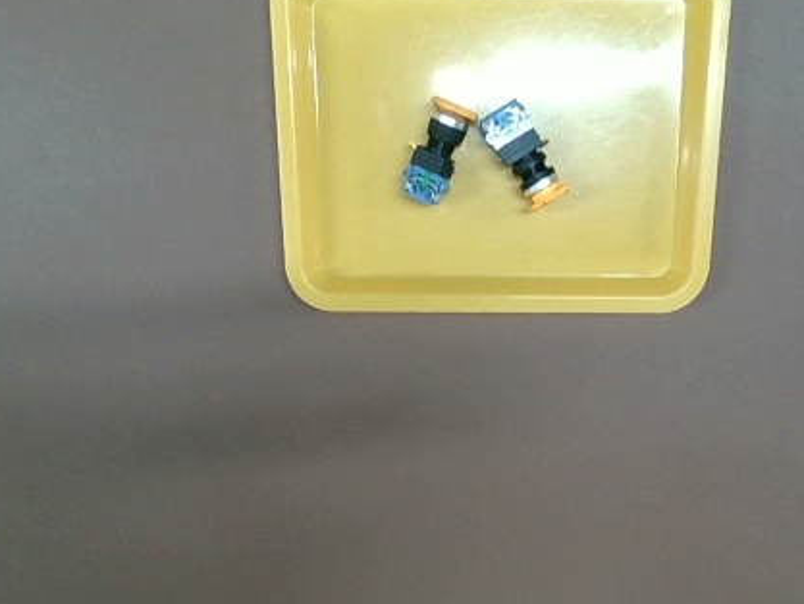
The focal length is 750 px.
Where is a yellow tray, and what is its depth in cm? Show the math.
Position in the image: (606, 39)
Edges: (278, 130), (718, 130)
Apparent span = 718 − 278 = 440 px
Physical span ≈ 33.1 cm
Distance = focal length × physical span / apparent span = 750 × 33.1 / 440 = 56.4 cm
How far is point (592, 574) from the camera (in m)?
0.682
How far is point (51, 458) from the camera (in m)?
0.663
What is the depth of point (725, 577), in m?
0.681
